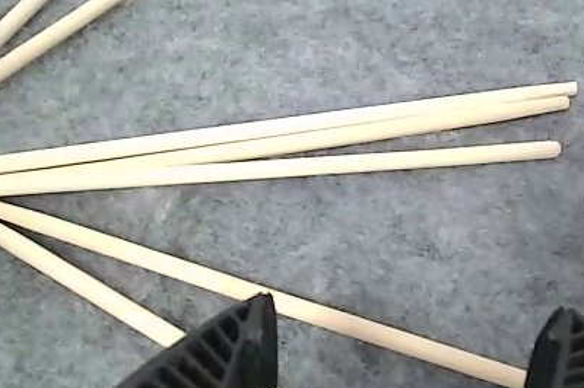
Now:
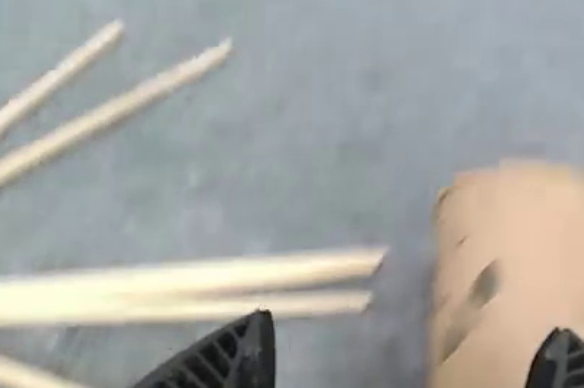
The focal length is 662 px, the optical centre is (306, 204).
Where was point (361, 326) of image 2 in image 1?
[553, 174]
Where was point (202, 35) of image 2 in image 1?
out of view
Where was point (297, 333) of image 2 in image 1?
[464, 190]
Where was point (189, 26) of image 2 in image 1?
out of view
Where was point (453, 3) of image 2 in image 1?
out of view
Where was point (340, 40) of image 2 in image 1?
out of view
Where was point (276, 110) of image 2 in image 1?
out of view
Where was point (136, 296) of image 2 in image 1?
[259, 150]
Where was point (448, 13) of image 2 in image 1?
out of view
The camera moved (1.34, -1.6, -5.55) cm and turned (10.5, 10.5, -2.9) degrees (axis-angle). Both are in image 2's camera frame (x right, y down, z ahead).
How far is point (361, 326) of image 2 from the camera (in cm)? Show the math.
Same point in image 1: (553, 174)
Lens distortion: small
With the camera's turn undone = (553, 174) rotated by (-10.5, -10.5, 2.9) degrees = (422, 304)
Parallax in x = 422 - 361 = 61 px
Pixels from centre = 422 - 306 = 116 px
Depth = (focal length * move right - pixels from centre * move ahead) / parallax = (662 * 1.34 - 116 * (-5.55)) / 61 = (887.08 - (-643.8)) / 61 = 1530.88 / 61 = 25.1 cm
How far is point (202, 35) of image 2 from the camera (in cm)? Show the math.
Same point in image 1: out of view, so can't triangulate
Depth ≈ 33.5 cm
